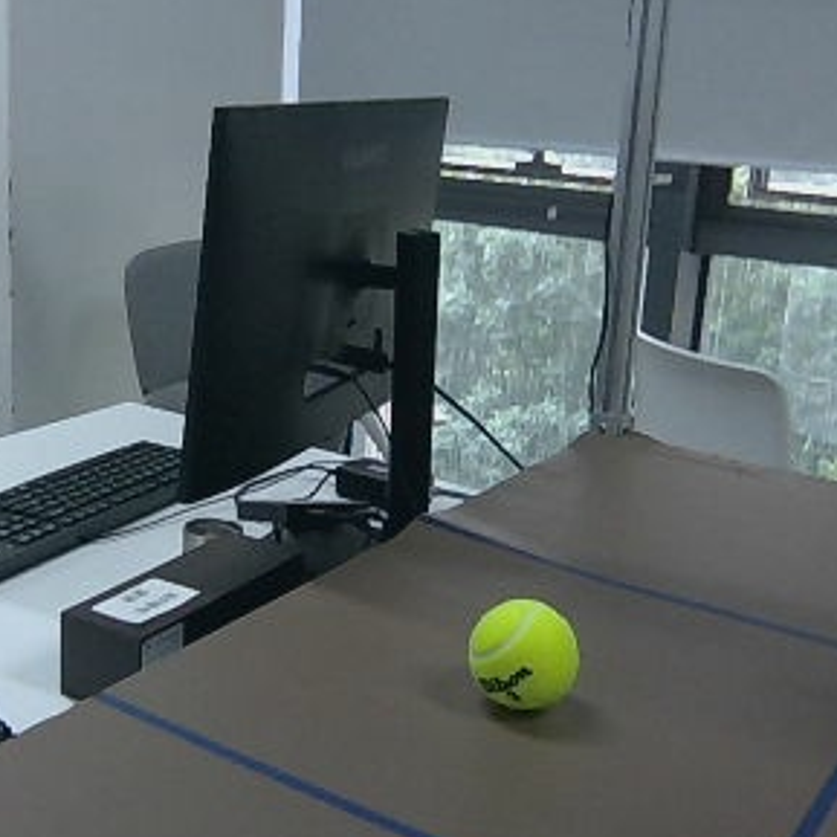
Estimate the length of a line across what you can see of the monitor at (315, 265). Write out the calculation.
Actual size: about 31.4 cm
Edges: (306, 448), (324, 104)
Size in pixels = sqrt((324 - 306)^2 + (448 - 104)^2) = 344 px
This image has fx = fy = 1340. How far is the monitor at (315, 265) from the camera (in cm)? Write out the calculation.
Distance from the camera = focal length * actual size / size in pixels = 1340 * 31.4 / 344 = 122.3 cm
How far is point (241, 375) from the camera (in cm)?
111.1
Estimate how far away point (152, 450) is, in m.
1.61
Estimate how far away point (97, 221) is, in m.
2.52
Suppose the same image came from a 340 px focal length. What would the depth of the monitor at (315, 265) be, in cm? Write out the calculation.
Distance from the camera = focal length * actual size / size in pixels = 340 * 31.4 / 344 = 31.0 cm
